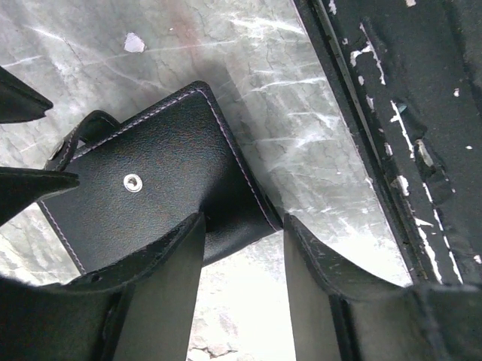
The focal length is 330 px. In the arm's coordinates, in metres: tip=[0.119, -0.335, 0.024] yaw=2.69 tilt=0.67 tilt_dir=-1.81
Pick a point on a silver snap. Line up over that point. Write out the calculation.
Silver snap: at (132, 182)
Going straight down, the gripper lands at: (244, 220)
Offset right in the image ≈ -0.051 m
Offset up in the image ≈ 0.016 m
Image right, in the arm's axes = (cos(yaw), sin(yaw)) = (cos(2.69), sin(2.69)) = (-0.900, 0.436)
Image up, in the arm's axes = (-sin(yaw), cos(yaw)) = (-0.436, -0.900)
Move = offset right × image right + offset up × image up = -0.051 × (-0.900, 0.436) + 0.016 × (-0.436, -0.900) = (0.039, -0.037) m
Target = tip + move = (0.119, -0.335) + (0.039, -0.037) = (0.158, -0.372) m
Distance to move = √(0.039² + (-0.037)²) = 0.054 m
Lined up to begin with (within 0.02 m)? 0.054 ≥ 0.02, so no
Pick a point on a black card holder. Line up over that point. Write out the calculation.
Black card holder: at (159, 165)
Going straight down, the gripper lands at: (244, 220)
Offset right in the image ≈ -0.038 m
Offset up in the image ≈ 0.025 m
Image right, in the arm's axes = (cos(yaw), sin(yaw)) = (cos(2.69), sin(2.69)) = (-0.900, 0.436)
Image up, in the arm's axes = (-sin(yaw), cos(yaw)) = (-0.436, -0.900)
Move = offset right × image right + offset up × image up = -0.038 × (-0.900, 0.436) + 0.025 × (-0.436, -0.900) = (0.023, -0.039) m
Target = tip + move = (0.119, -0.335) + (0.023, -0.039) = (0.142, -0.374) m
Distance to move = √(0.023² + (-0.039)²) = 0.045 m
Lined up to begin with (within 0.02 m)? 0.045 ≥ 0.02, so no
